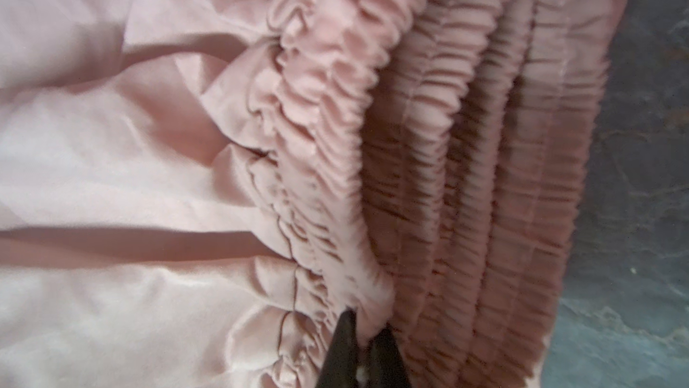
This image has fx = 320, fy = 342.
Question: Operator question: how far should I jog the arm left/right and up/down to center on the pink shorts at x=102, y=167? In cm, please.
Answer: Move 9.2 centimetres left and 2.8 centimetres up.

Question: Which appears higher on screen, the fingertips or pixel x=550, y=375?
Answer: In the picture, the fingertips appear higher than pixel x=550, y=375.

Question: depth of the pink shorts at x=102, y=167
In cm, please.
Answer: Depth: 11.9 centimetres.

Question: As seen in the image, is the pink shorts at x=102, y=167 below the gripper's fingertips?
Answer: No.

